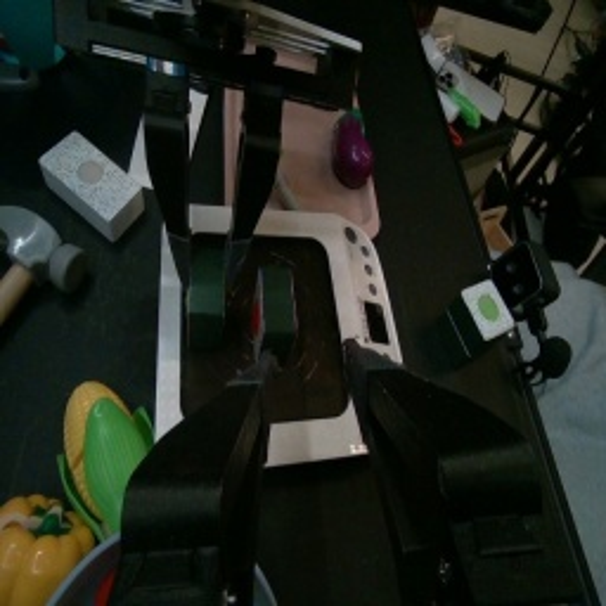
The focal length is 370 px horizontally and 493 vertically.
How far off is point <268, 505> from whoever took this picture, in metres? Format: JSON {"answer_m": 0.254}
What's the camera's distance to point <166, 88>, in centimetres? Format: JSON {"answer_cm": 16.3}
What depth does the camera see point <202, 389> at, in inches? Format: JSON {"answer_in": 9.2}
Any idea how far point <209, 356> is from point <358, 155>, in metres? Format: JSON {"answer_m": 0.219}
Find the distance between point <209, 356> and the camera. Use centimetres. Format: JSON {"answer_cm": 24.3}
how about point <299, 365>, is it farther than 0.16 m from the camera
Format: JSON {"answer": true}
